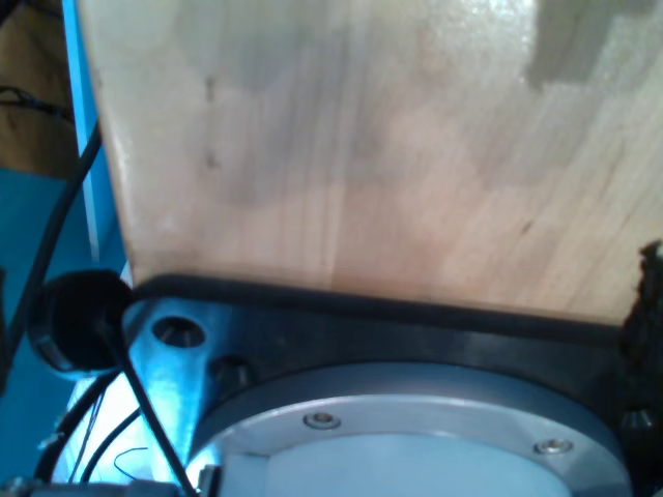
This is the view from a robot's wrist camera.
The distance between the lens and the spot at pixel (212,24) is 9 cm.
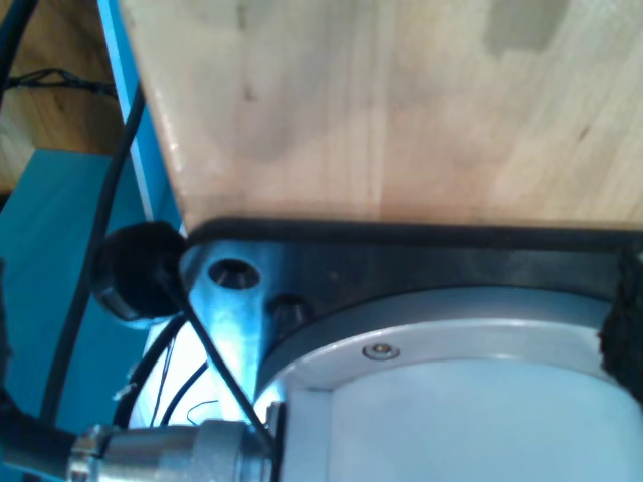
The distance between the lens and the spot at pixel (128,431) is 16 cm.
